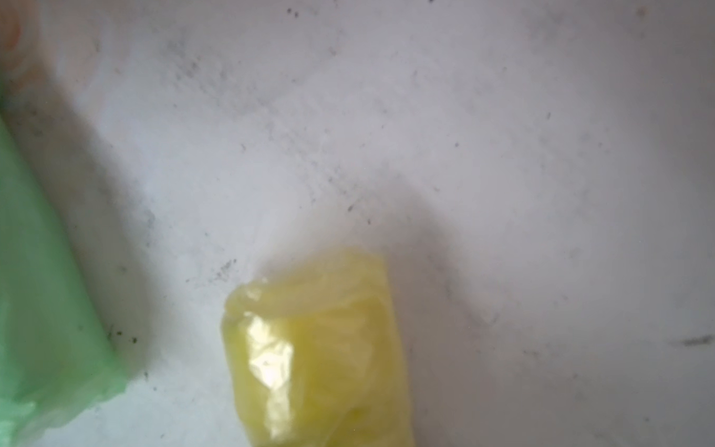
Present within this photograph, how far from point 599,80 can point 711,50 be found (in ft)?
0.093

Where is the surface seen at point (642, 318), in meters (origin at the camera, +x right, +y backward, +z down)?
(0.080, -0.099, 0.025)

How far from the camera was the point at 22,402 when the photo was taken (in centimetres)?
7.7

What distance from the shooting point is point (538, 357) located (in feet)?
0.326

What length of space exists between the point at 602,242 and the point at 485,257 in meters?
0.032

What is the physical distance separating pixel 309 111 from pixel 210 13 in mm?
39

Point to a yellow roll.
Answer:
[324,376]

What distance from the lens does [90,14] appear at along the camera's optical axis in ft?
0.360

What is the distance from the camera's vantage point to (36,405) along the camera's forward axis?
3.07 inches

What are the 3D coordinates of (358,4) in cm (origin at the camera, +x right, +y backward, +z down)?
(0.0, -10.6, -5.6)

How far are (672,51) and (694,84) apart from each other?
10mm

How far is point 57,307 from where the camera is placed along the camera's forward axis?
0.289ft

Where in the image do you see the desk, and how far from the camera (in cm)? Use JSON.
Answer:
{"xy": [559, 158], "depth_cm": 10.2}

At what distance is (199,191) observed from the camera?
10.5 cm

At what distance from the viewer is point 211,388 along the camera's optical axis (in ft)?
0.337

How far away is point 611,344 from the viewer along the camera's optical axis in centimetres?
9.9
